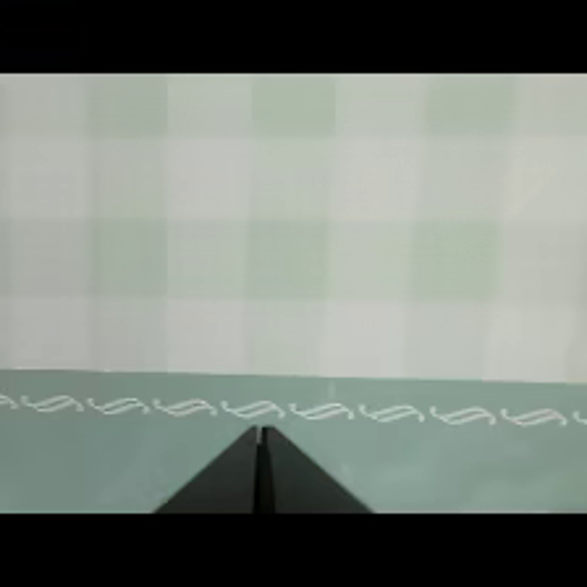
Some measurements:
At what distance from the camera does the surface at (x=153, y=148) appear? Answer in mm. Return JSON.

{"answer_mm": 307}

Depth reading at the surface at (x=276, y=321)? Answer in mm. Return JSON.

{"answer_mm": 322}

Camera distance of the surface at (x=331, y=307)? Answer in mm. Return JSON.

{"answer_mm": 318}

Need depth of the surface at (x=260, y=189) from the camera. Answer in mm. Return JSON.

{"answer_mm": 307}

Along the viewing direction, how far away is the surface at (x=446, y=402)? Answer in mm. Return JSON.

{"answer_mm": 323}

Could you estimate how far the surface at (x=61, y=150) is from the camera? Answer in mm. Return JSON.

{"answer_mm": 310}

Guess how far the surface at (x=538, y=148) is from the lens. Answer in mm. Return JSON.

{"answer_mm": 292}

